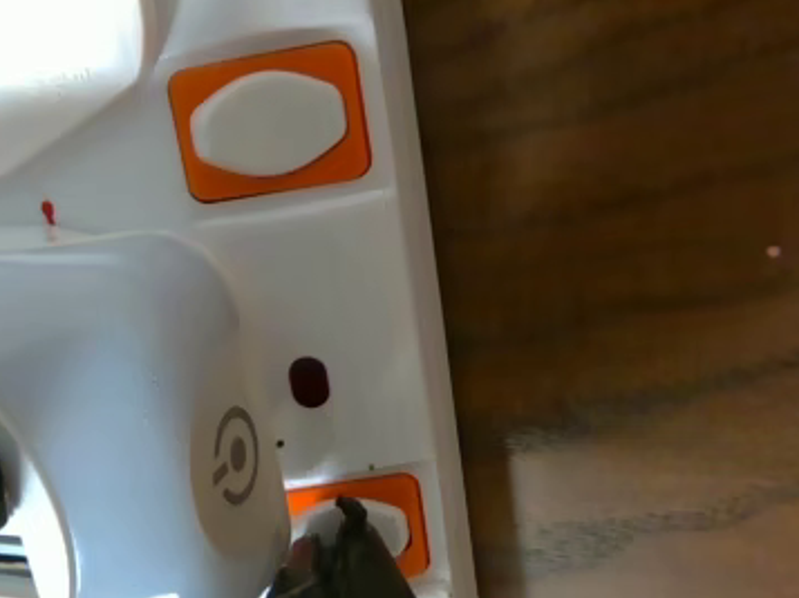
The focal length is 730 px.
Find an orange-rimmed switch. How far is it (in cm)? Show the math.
Pixel: (269, 113)
Edge pixels: (179, 139), (360, 107)
Size in the image = √((360 − 179)² + (139 − 107)²) = 184 px
Real size ≈ 2.1 cm
Distance from the camera = focal length × real size ÷ size in the image = 730 × 2.1 ÷ 184 = 8.3 cm
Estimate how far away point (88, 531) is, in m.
0.07
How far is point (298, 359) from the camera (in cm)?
9.0
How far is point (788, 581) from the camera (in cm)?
10.1
